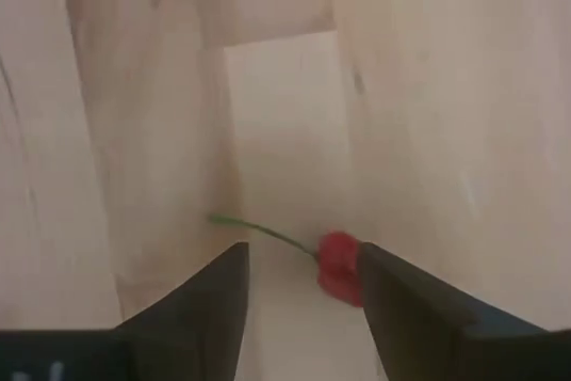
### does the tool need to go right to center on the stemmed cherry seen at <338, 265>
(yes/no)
Yes.

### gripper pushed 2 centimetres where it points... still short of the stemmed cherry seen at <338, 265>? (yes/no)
No.

